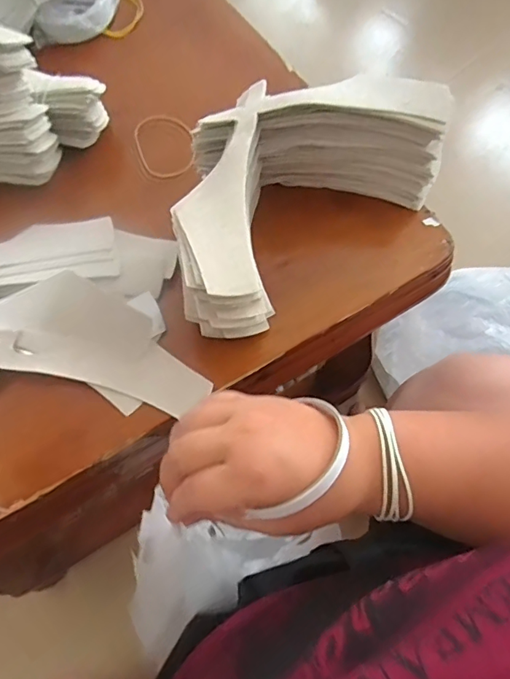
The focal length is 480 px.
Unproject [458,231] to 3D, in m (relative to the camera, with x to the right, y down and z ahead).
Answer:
(0.581, -0.308, 1.383)

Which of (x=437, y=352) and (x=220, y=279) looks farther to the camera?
(x=437, y=352)

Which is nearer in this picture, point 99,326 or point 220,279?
point 220,279

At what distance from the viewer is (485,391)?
0.40 m

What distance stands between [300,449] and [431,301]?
1.881 ft

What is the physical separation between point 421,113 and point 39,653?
84.4 cm

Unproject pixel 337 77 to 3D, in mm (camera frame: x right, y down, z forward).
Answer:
(232, -743, 1368)

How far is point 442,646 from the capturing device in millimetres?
199

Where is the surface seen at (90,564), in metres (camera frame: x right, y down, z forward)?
(-0.262, 0.358, 0.769)

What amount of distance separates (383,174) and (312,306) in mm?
157

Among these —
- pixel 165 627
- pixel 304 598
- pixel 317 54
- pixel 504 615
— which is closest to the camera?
pixel 504 615

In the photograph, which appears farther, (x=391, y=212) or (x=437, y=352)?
(x=437, y=352)

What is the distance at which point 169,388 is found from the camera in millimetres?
408

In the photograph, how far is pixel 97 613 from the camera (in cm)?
75.6

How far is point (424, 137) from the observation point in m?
0.44

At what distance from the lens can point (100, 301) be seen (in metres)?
0.41

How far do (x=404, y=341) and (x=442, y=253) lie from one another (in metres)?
0.27

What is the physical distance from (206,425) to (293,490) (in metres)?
0.06

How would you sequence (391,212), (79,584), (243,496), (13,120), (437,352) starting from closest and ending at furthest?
1. (243,496)
2. (13,120)
3. (391,212)
4. (437,352)
5. (79,584)

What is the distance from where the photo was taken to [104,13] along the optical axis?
0.60 meters

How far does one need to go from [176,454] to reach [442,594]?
152mm

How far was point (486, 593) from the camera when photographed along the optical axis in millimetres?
213

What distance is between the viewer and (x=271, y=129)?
0.45 m
